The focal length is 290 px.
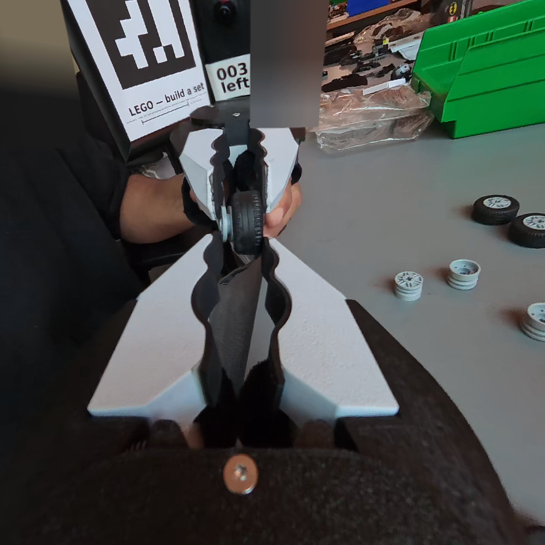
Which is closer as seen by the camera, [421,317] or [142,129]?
[421,317]

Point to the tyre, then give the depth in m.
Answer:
(249,224), 0.133 m

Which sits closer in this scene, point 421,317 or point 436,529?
point 436,529

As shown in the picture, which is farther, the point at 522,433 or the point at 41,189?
the point at 41,189

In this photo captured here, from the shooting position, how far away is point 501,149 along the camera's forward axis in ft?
1.19

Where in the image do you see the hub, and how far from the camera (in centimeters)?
[226,224], 13.7 centimeters

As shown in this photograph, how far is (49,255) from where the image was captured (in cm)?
25.9

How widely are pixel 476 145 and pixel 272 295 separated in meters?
0.40

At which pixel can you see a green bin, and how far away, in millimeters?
(510,65), 343 millimeters

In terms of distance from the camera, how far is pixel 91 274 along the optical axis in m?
0.30

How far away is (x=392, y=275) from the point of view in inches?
9.89

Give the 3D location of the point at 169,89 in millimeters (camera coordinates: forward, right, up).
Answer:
(469, -171, 300)

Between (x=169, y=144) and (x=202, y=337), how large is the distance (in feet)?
1.65

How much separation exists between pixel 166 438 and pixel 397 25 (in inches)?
62.18

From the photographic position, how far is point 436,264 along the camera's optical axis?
0.25 metres

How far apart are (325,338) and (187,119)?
0.54 metres

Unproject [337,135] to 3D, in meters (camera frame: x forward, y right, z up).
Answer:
(0.476, 0.100, 0.217)

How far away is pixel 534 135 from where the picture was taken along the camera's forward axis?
368 mm

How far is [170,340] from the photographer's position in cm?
7.8

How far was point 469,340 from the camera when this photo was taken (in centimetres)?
19.7
